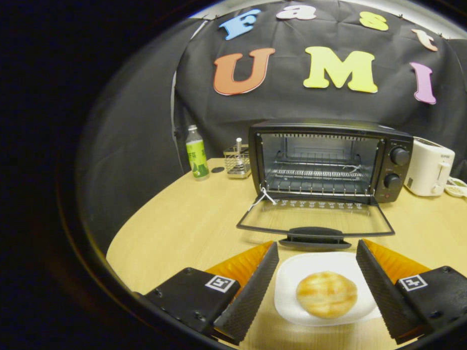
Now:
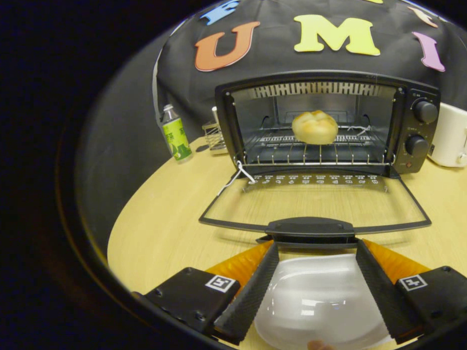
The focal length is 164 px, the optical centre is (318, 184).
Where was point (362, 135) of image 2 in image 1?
[353, 173]
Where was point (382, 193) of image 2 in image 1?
[365, 216]
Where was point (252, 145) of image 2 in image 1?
[268, 175]
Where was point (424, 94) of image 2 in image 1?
[400, 143]
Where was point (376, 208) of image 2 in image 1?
[360, 226]
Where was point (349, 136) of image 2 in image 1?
[344, 173]
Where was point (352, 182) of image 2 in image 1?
[343, 207]
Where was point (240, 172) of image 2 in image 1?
[264, 196]
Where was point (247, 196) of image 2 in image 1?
[266, 214]
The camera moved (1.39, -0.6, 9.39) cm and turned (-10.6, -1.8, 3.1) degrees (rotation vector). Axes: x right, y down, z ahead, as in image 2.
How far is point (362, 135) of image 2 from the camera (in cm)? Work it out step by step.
Match in image 1: (353, 173)
Lens distortion: too large to triangulate
Depth by eye ≈ 32.2 cm
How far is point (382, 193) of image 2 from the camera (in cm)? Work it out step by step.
Match in image 1: (365, 216)
Lens distortion: too large to triangulate
Depth by eye ≈ 23.4 cm
